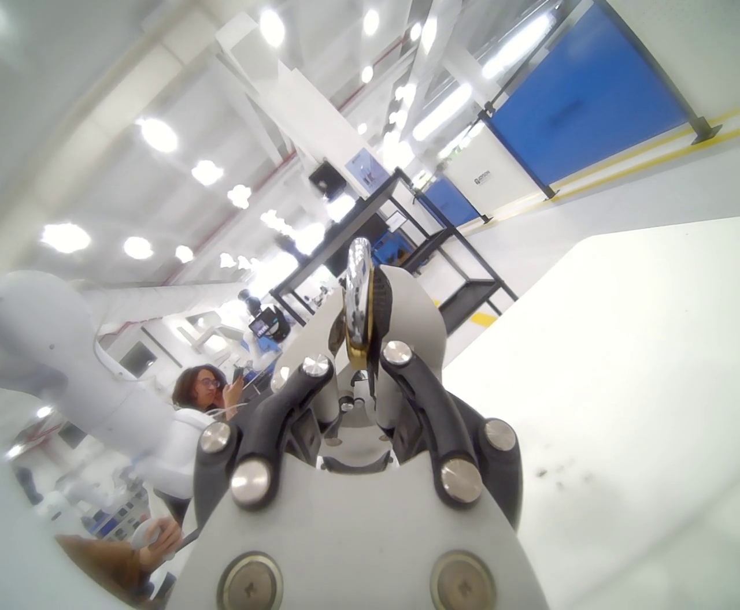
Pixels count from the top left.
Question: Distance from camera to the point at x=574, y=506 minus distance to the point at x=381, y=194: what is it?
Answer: Close to -91 centimetres.

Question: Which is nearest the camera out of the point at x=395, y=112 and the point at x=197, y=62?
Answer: The point at x=197, y=62, it seems.

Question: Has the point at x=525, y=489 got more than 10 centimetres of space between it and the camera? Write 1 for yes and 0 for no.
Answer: 1

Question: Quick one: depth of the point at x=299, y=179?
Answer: Somewhere near 503 centimetres.

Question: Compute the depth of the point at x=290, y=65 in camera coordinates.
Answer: Maybe 325 centimetres.

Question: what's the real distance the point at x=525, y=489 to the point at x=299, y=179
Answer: That's roughly 544 centimetres.

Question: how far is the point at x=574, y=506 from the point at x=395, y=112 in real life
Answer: Approximately 600 centimetres.

